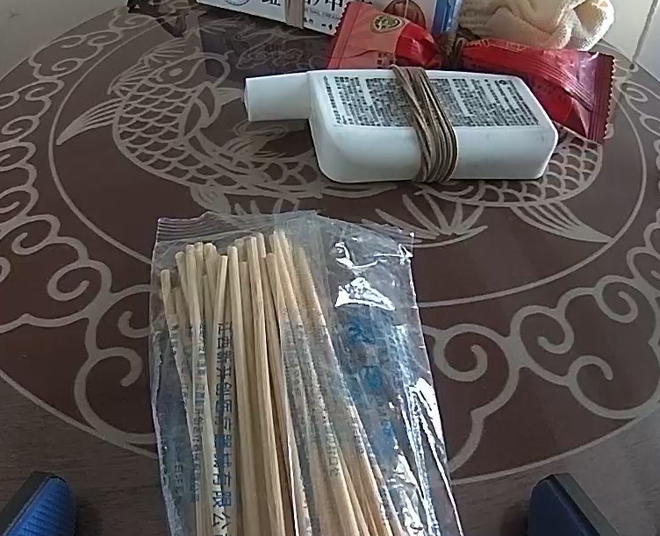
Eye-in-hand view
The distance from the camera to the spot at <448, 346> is 13.8 centimeters.
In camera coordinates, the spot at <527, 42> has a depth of 22.3 centimeters.
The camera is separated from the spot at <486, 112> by 18.1 centimeters.
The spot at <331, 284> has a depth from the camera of 12.7 centimeters.
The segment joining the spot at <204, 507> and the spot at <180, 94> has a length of 17.6 centimeters.
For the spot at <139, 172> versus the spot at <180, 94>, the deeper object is the spot at <180, 94>.
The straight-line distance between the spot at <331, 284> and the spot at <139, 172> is 9.2 centimeters.
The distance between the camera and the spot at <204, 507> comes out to 8.5 centimeters.
